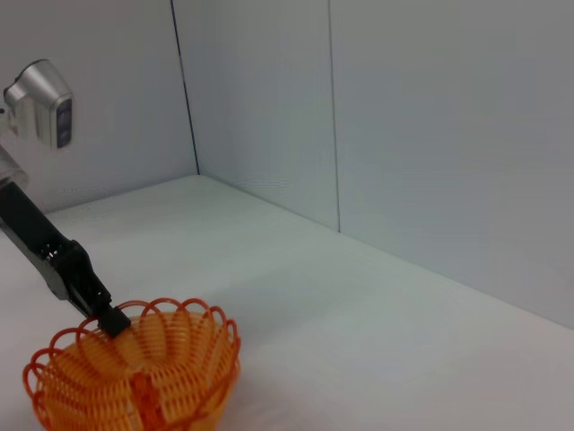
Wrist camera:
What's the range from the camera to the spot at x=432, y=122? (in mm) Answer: 503
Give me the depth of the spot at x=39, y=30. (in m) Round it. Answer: 0.79
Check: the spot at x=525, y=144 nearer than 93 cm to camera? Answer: yes
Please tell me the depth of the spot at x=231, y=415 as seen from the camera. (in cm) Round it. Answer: 39
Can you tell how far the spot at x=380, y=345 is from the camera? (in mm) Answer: 454
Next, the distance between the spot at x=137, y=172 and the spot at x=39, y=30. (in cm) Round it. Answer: 26
